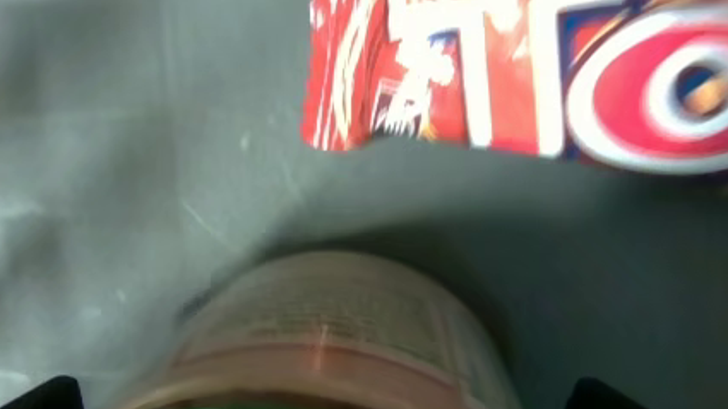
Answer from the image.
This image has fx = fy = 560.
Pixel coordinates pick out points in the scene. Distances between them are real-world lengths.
how far between pixel x=537, y=91 and pixel x=569, y=132 -> 0.8 cm
How far apart, point to point, are pixel x=264, y=255 and pixel x=35, y=74? -> 5.9 cm
Is pixel x=537, y=91 more distant from the camera than 5.2 cm? True or false? -> true
Looking at this photo, what's the depth of pixel x=655, y=194? -> 10.5 cm
Who's closer to the camera, pixel x=569, y=132 or pixel x=264, y=255? -> pixel x=569, y=132
